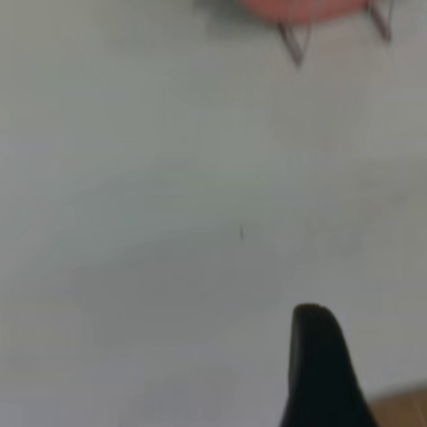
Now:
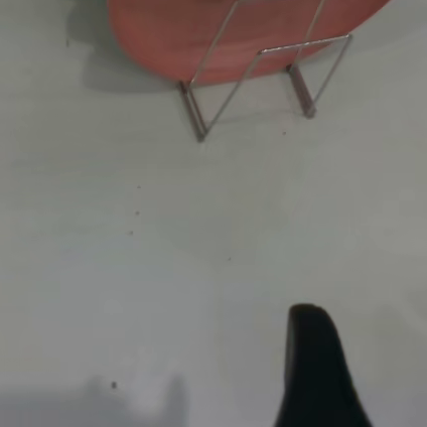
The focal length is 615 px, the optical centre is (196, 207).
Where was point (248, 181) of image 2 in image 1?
[338, 88]
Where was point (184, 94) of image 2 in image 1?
[283, 33]
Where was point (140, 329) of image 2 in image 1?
[256, 191]
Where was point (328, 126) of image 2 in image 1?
[405, 46]
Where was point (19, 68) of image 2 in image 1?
[159, 28]
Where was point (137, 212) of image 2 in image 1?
[250, 114]
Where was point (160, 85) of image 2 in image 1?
[264, 29]
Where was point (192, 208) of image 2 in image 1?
[294, 109]
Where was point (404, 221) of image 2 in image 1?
out of view
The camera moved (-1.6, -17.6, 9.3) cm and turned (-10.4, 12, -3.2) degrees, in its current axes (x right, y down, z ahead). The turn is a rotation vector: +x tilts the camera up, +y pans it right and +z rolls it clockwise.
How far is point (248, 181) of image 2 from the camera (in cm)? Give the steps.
Match in image 1: (338, 88)
Lens distortion: small
Corrected for the turn = (338, 88) rotated by (10.4, -12, 3.2) degrees = (220, -24)
Shift in y = -24 − 181 = -205 px
Pixels from centre = -24 − 207 = -231 px
Depth = (focal length × move down − pixels from centre × move ahead) / shift = (615 × (-17.6) − (-231) × 9.3) / (-205) = (-10824 − (-2148.3)) / (-205) = -8675.7 / (-205) = 42.3 cm
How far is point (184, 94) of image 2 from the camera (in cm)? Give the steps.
Match in image 1: (283, 33)
Lens distortion: small
Corrected for the turn = (283, 33) rotated by (10.4, -12, 3.2) degrees = (168, -92)
Shift in y = -92 − 94 = -186 px
Pixels from centre = -92 − 207 = -299 px
Depth = (focal length × move down − pixels from centre × move ahead) / shift = (615 × (-17.6) − (-299) × 9.3) / (-186) = (-10824 − (-2780.7)) / (-186) = -8043.3 / (-186) = 43.2 cm
